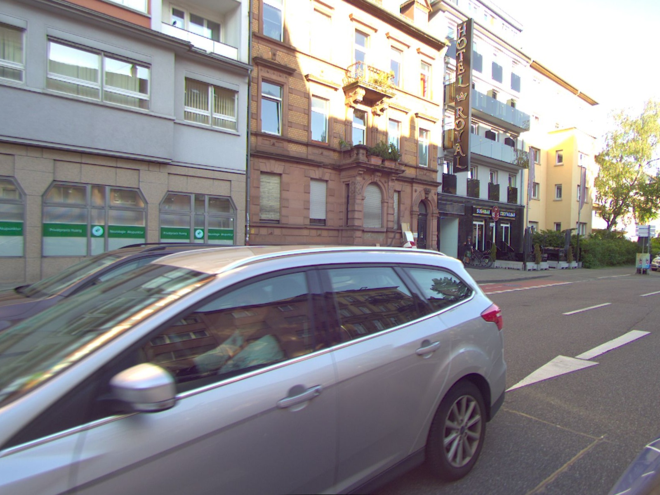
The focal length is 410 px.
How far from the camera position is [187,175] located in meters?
15.2

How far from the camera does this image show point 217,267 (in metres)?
1.99

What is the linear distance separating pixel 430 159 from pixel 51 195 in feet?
62.7

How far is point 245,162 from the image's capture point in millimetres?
16528

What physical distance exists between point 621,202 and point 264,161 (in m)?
35.0

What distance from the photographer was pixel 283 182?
58.8 ft

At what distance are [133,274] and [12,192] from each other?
1338 cm

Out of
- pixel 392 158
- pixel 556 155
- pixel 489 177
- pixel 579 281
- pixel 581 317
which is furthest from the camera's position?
pixel 556 155

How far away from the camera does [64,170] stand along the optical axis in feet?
41.8

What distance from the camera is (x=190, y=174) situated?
1524 centimetres

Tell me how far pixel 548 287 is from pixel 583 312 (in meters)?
5.75

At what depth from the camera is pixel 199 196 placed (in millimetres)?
16082

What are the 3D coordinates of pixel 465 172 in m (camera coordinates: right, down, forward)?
(8.92, -4.75, 26.80)

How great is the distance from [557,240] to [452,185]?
35.2 ft

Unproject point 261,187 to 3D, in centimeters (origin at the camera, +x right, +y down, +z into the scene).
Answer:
(-293, -249, 1748)

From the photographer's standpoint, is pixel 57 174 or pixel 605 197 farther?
pixel 605 197

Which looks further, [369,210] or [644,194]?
[644,194]

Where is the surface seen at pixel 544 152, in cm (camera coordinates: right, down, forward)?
(1773, -762, 3384)

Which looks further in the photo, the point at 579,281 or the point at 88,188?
the point at 579,281

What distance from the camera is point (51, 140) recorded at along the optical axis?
39.9 ft

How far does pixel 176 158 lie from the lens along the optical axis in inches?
583

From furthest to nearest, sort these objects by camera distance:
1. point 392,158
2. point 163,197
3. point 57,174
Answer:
point 392,158
point 163,197
point 57,174

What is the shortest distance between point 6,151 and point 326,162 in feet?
38.8
